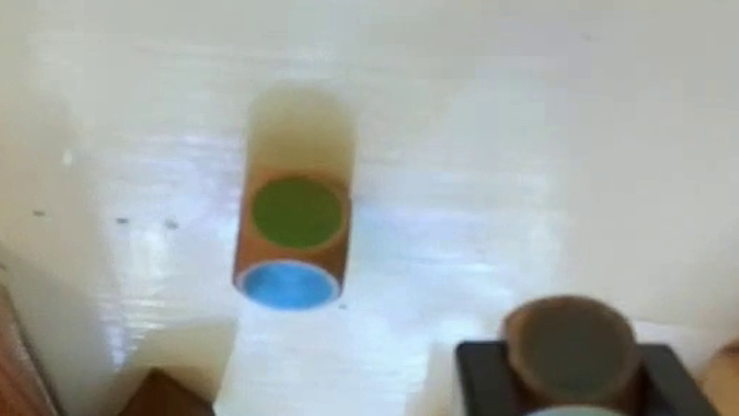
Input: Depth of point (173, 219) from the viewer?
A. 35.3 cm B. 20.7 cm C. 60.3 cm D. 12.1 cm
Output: B
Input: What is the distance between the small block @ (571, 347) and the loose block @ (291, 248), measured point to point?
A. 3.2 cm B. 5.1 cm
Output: B
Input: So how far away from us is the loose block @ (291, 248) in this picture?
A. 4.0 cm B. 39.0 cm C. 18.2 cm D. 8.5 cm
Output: C
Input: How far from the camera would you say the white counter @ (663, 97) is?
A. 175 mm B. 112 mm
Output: A
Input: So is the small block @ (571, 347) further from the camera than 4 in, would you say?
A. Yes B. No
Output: A
